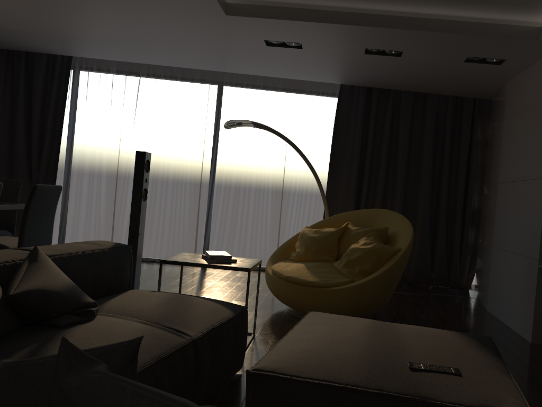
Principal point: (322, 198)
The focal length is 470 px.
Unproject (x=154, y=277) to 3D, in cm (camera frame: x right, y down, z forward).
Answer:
(-188, 88, 522)

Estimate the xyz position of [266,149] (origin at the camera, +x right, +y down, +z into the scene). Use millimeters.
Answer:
(-755, -666, 6315)

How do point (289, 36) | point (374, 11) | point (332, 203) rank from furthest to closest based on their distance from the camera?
point (332, 203), point (289, 36), point (374, 11)

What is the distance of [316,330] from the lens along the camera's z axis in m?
2.27

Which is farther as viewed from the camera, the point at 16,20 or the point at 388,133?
the point at 388,133

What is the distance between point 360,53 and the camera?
179 inches

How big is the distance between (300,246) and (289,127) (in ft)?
7.47

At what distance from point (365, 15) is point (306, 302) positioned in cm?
241

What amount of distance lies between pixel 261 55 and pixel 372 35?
140cm

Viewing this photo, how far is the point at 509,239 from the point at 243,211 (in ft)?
11.1

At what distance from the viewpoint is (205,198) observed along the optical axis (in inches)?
247

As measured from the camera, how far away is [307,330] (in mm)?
2278

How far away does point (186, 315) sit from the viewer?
2.30m

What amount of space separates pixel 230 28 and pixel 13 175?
3747 mm

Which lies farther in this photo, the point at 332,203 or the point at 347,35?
the point at 332,203

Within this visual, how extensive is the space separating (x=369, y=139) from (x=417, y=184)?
2.85ft

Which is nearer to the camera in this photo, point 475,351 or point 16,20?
point 475,351

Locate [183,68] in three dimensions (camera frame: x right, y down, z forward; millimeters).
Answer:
(-1847, -1739, 6200)

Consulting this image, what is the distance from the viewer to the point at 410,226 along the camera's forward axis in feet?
13.6

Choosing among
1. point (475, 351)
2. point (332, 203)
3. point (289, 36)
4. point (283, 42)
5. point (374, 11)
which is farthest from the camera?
point (332, 203)

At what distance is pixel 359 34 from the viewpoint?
403 centimetres

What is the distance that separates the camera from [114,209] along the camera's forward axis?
6.16 metres

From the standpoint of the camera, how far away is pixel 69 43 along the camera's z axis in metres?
5.15
